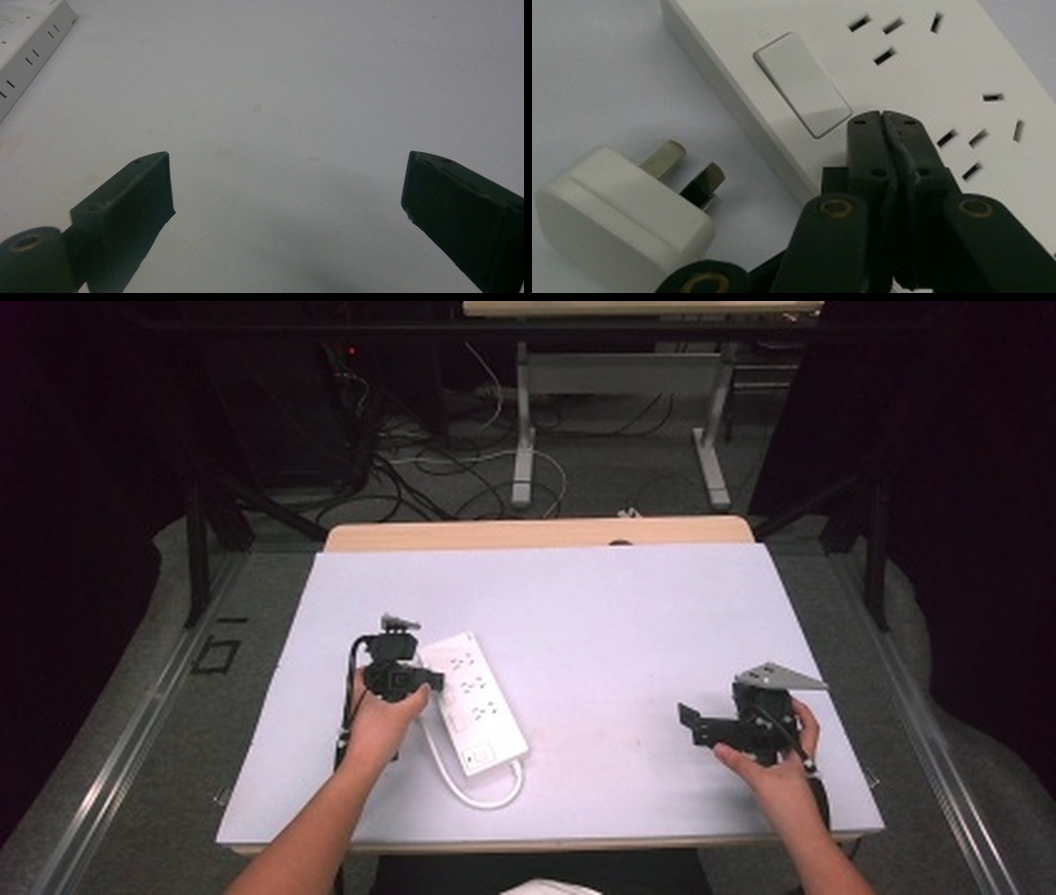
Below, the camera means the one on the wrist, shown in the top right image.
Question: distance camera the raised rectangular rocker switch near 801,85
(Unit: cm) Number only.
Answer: 11.3

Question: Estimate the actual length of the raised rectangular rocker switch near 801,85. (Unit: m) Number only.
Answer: 0.029

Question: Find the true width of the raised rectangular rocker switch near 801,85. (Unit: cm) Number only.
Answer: 1.4

